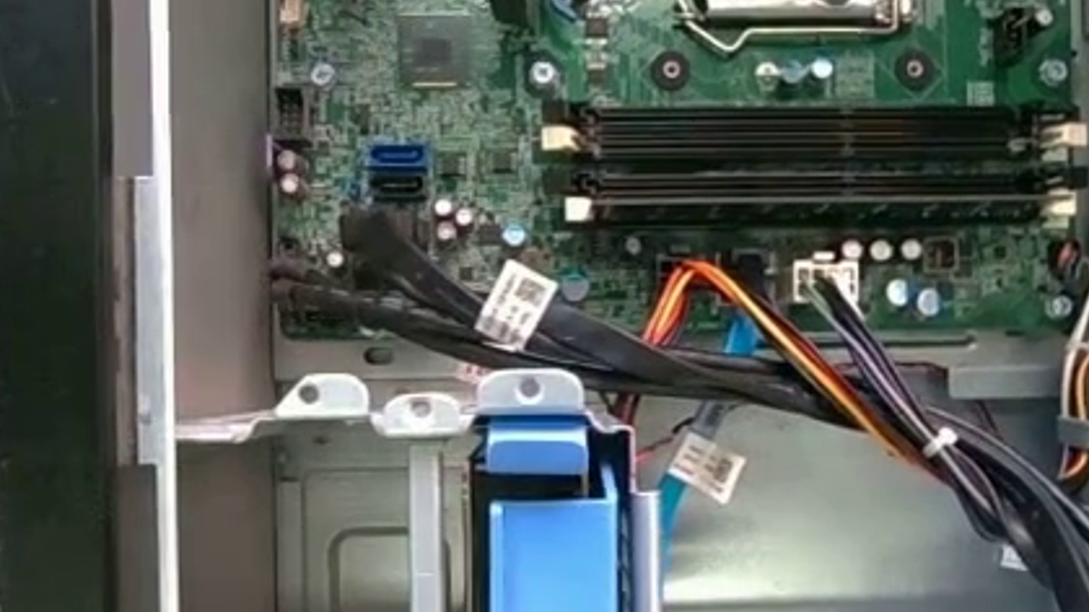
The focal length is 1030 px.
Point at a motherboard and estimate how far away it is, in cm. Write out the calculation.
Location: (628, 6)
Endpoints: (278, 38), (1072, 38)
Apparent span = 1072 − 278 = 794 px
Real span ≈ 24.3 cm
Distance from the camera = focal length × real span / apparent span = 1030 × 24.3 / 794 = 31.5 cm
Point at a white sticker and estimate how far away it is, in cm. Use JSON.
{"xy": [519, 299], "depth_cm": 23.9}
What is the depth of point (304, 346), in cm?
31.4
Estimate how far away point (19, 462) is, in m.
0.150
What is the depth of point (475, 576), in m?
0.174
